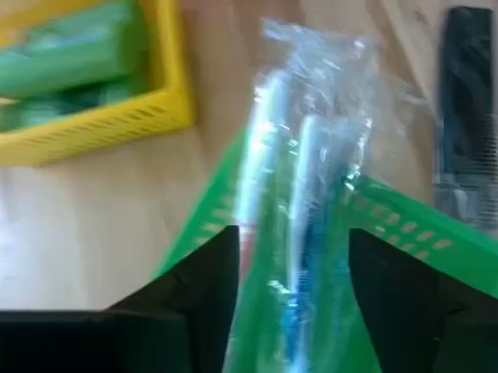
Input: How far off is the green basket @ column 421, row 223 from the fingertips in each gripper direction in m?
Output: 0.046 to the right, then 0.002 up, then 0.015 forward
